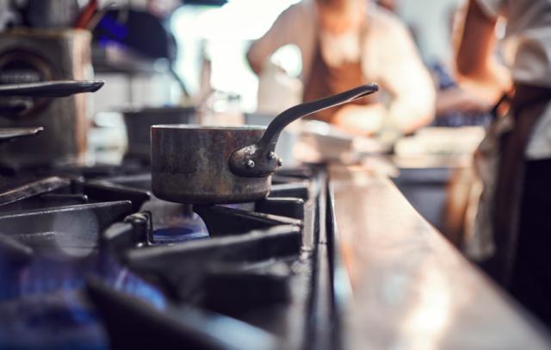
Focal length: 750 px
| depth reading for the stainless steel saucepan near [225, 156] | 76.8 cm |
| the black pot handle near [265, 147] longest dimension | 17.3 cm |
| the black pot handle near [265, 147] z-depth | 77.9 cm |
